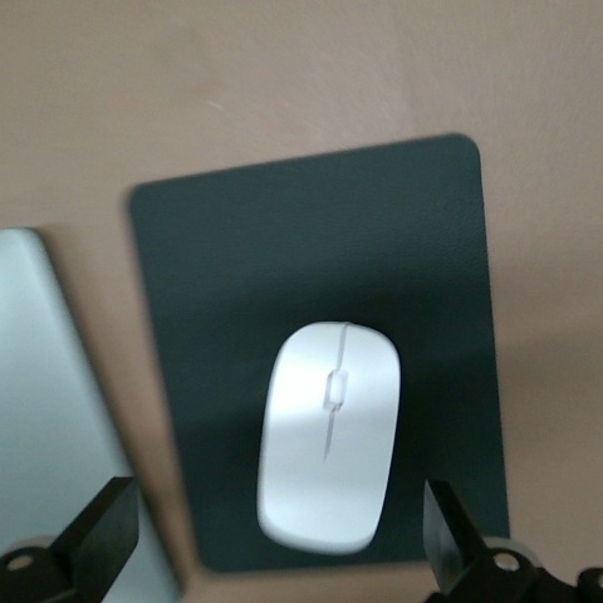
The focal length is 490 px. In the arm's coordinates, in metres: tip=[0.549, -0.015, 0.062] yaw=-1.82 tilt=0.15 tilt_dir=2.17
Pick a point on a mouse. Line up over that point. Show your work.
Mouse: pixel (336, 380)
Where the gripper would land: (304, 413)
Offset right in the picture ≈ 0.015 m
Offset up in the picture ≈ 0.015 m
Picture right, in the arm's axes = (cos(yaw), sin(yaw)) = (cos(-1.82), sin(-1.82)) = (-0.247, -0.969)
Picture up, in the arm's axes = (-sin(yaw), cos(yaw)) = (0.969, -0.247)
Move = offset right * picture right + offset up * picture up = 0.015 * (-0.247, -0.969) + 0.015 * (0.969, -0.247) = (0.011, -0.018) m
New position = tip + move = (0.549, -0.015) + (0.011, -0.018) = (0.560, -0.033) m
Distance to move = sqrt(0.011^2 + (-0.018)^2) = 0.021 m
Already lined up (within 0.02 m)? 0.021 >= 0.02, so no
